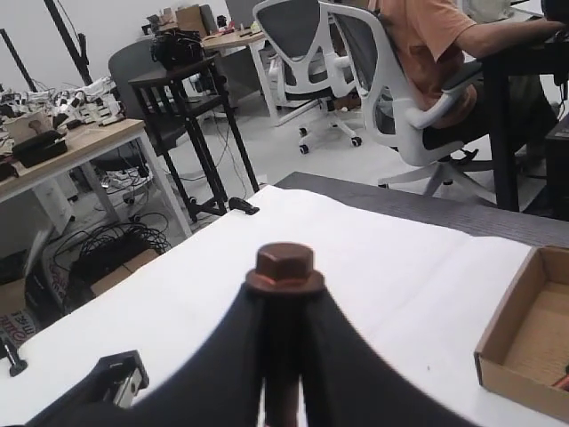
Prompt: What depth would a depth sensor at the camera report for the spot at pixel column 492, row 124?
(A) 2.68 metres
(B) 5.33 metres
(C) 10.58 metres
(D) 1.35 metres
Response: D

Prompt: Quick one: the spot at pixel column 82, row 285 or the spot at pixel column 144, row 173, which is farther out from the camera?
(A) the spot at pixel column 82, row 285
(B) the spot at pixel column 144, row 173
Response: B

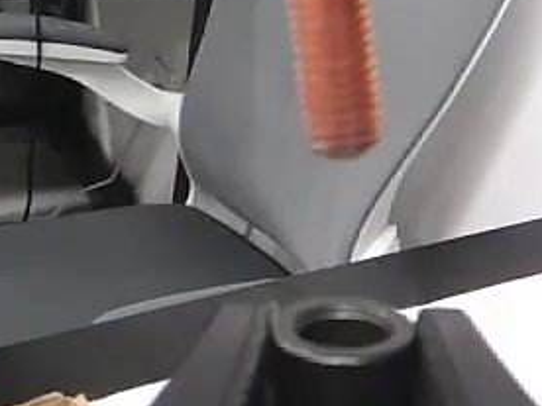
Prompt: What depth would a depth sensor at the camera report for the spot at pixel column 523, row 65?
(A) 4.00 metres
(B) 0.45 metres
(C) 1.93 metres
(D) 0.93 metres
Response: D

Prompt: Quick one: the spot at pixel column 321, row 332 or the spot at pixel column 444, row 165, which is farther out from the camera?
(A) the spot at pixel column 321, row 332
(B) the spot at pixel column 444, row 165
Response: B

